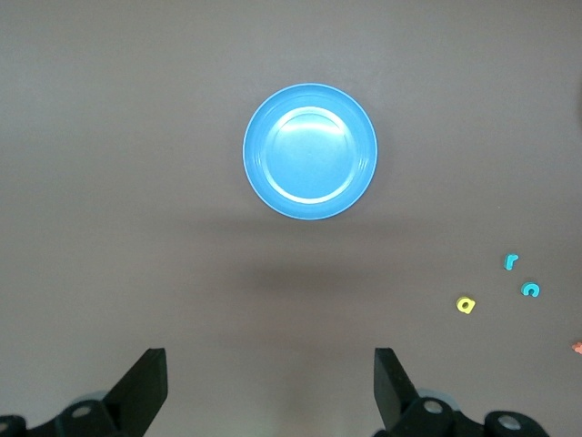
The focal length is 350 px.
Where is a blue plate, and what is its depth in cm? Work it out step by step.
Location: (310, 147)
Endpoints: (310, 84), (310, 219)
Span in pixels = 219 - 84 = 135 px
Real span ~ 19.8 cm
Depth = focal length * real span / span in pixels = 350 * 19.8 / 135 = 51.3 cm
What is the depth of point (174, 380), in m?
0.64
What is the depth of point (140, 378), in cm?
12.6
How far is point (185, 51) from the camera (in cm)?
52.1
